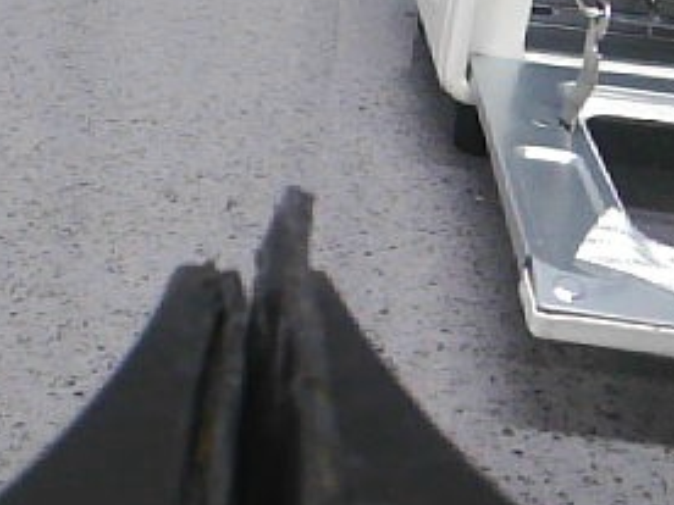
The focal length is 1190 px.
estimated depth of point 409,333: 0.327 m
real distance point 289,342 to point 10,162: 0.307 m
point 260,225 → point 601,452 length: 0.128 m
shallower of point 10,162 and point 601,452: point 601,452
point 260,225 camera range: 0.372 m
